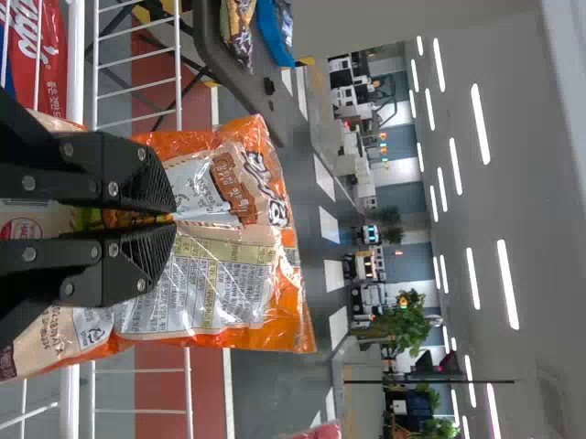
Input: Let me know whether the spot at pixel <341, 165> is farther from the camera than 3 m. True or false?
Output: true
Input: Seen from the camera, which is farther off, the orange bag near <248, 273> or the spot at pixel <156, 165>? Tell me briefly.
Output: Looks like the orange bag near <248, 273>.
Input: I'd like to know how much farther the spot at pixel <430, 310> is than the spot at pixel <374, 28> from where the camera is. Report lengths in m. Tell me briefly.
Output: By about 5.30 m.
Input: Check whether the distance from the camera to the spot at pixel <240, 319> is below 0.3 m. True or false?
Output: true
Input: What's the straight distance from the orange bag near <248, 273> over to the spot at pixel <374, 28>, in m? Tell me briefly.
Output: Somewhere around 2.20 m.
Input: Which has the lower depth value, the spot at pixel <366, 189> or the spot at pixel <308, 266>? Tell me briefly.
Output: The spot at pixel <308, 266> sits closer.
